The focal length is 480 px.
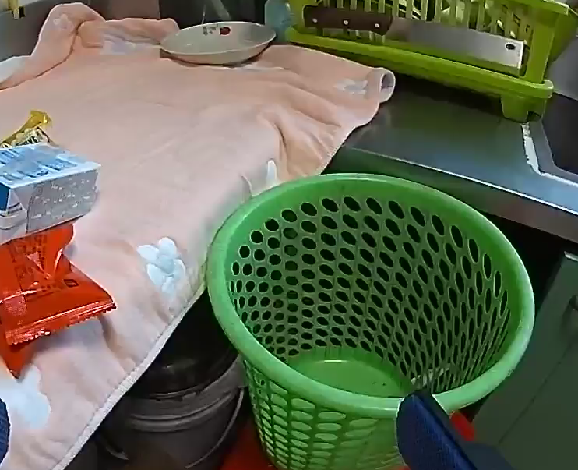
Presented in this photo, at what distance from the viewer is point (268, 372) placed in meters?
0.290

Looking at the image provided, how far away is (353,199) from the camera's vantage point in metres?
0.482

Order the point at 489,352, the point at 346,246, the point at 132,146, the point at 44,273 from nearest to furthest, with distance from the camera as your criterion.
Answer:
1. the point at 44,273
2. the point at 489,352
3. the point at 132,146
4. the point at 346,246

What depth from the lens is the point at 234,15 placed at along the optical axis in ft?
2.718

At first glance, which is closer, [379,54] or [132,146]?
[132,146]

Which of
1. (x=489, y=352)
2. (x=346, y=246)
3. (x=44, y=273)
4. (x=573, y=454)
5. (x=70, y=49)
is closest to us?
(x=44, y=273)

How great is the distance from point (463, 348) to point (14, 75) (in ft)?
2.283

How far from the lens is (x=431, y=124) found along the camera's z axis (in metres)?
0.557

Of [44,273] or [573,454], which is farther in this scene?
[573,454]

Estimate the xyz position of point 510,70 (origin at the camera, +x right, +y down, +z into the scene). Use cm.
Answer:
(30.0, -21.4, 56.0)

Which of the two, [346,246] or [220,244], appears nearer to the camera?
[220,244]

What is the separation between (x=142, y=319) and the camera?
295 mm

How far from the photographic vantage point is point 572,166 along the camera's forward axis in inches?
19.81

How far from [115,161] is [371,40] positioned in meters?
0.386

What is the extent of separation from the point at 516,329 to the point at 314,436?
17.4 centimetres

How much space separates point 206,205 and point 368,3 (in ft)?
1.309

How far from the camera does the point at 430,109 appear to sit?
0.600m

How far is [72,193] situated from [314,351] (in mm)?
364

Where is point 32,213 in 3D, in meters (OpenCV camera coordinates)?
(-0.163, -0.016, 0.276)

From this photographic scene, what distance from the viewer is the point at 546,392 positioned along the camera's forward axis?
0.541 m

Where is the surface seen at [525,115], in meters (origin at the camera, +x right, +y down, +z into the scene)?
(0.337, -0.166, 0.601)

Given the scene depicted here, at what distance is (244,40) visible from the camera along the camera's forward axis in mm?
746

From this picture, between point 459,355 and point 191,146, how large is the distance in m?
0.333
